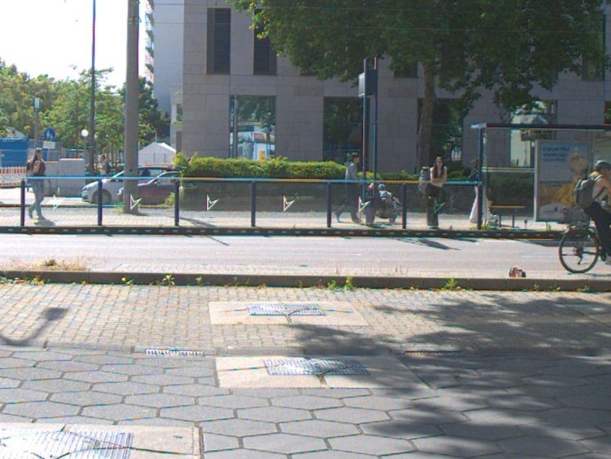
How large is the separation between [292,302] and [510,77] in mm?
43151

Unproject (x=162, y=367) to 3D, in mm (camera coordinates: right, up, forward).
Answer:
(-1163, -1056, 9878)

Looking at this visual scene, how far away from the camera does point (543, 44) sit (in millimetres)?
53975

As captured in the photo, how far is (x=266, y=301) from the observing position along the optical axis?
13.4m

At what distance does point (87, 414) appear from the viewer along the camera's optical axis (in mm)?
7872

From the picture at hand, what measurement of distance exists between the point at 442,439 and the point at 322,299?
21.2ft

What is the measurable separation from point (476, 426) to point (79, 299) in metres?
6.57

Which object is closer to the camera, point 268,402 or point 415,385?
point 268,402

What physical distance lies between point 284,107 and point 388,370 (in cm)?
5565

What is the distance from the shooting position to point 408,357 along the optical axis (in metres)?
10.5

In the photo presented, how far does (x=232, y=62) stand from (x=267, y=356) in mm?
55220

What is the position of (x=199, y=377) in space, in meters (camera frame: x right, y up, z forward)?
(-0.81, -1.07, 9.33)

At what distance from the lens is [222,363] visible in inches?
398

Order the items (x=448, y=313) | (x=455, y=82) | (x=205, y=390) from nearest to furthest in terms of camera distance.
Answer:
(x=205, y=390) < (x=448, y=313) < (x=455, y=82)

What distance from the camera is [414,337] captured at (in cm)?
1138

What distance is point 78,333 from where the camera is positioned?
36.5 ft

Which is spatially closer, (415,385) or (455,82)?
(415,385)

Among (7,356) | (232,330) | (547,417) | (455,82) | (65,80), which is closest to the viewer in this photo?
(547,417)

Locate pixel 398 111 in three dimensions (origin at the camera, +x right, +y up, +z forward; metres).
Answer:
(4.94, 6.01, 65.35)

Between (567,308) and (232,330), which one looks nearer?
(232,330)

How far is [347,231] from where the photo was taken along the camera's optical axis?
28.4m

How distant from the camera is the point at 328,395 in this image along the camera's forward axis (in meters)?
8.73

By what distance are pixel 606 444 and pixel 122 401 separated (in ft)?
10.2
